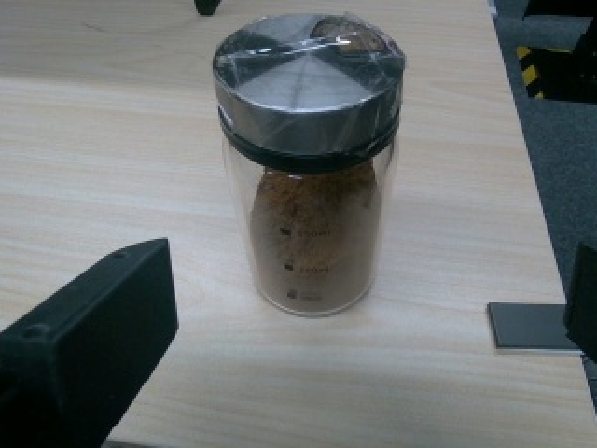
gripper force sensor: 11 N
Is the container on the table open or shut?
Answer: It's shut, with its lid on.
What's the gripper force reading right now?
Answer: 11 N
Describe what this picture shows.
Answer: A clear jar of brown powder with a silver lid stands on a pale wooden table, with dark gripper fingers at the left and right edges.
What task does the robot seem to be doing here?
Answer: The open gripper seems to be lining up to grasp a jar on the table.
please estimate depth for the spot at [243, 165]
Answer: Its depth is about 107 mm.
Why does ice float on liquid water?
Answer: Ice is less dense than liquid water because water expands when it freezes.
